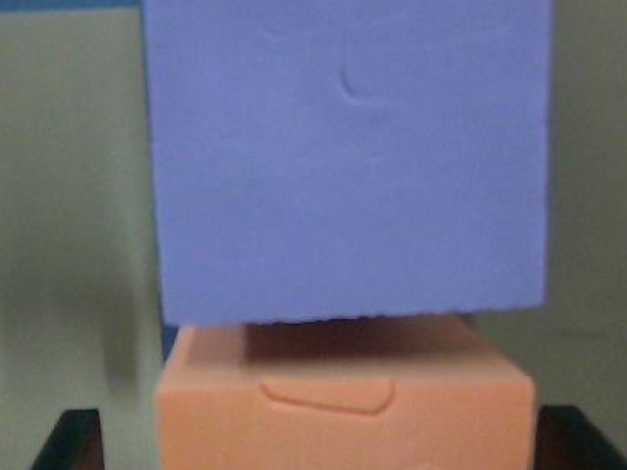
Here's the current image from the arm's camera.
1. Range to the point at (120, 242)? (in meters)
About 0.168 meters
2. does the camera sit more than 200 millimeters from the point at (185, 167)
No
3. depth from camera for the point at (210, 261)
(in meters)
About 0.106 meters
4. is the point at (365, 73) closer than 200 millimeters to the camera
Yes
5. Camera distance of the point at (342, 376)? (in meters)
About 0.113 meters
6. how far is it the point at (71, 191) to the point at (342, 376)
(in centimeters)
About 8.7 centimeters
